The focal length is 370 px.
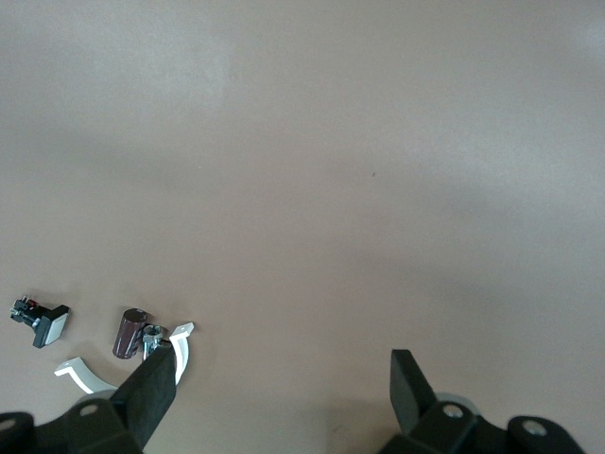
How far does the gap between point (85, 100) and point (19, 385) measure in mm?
416

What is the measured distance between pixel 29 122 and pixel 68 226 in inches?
4.92

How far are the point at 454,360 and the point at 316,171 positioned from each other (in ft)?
1.089

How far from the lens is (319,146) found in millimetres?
424

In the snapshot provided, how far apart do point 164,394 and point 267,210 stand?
31.6 cm

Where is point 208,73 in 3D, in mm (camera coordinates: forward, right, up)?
(399, -106, 173)

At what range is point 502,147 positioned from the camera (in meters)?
0.426

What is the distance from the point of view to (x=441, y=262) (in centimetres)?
47.0

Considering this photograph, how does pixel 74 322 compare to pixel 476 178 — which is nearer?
pixel 476 178

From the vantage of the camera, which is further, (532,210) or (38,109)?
(532,210)

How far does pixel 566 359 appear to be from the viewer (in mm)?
517

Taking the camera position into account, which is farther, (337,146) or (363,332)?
(363,332)

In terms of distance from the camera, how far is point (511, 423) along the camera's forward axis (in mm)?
100

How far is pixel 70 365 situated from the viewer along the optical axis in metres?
0.494

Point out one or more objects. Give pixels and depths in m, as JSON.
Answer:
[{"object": "white curved clip", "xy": [182, 357], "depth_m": 0.489}, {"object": "small dark cylinder", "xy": [129, 333], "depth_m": 0.469}]

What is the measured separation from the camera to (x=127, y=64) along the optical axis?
396 mm

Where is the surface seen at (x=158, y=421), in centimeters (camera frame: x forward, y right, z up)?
(13.4, -5.4, -7.0)

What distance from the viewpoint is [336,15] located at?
1.257 ft
